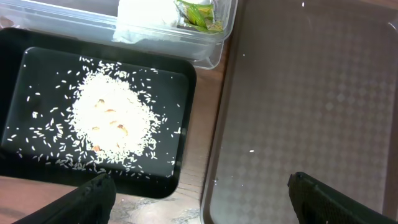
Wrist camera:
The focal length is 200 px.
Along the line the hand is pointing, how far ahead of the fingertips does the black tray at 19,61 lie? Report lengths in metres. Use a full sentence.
Counting only the direction the gripper points, the black tray at 19,61 is ahead of the jaw tips by 0.227 metres.
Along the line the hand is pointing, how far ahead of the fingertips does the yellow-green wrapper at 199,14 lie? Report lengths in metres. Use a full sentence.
Counting only the direction the gripper points, the yellow-green wrapper at 199,14 is ahead of the jaw tips by 0.165 metres.
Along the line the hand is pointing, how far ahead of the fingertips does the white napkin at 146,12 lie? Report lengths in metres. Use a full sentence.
Counting only the direction the gripper points, the white napkin at 146,12 is ahead of the jaw tips by 0.264 metres.
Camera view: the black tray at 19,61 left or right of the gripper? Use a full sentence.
The black tray at 19,61 is positioned to the gripper's left.
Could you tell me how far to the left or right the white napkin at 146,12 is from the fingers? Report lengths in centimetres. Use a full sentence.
To be in line with the white napkin at 146,12, the fingertips should slide 8.1 centimetres left.
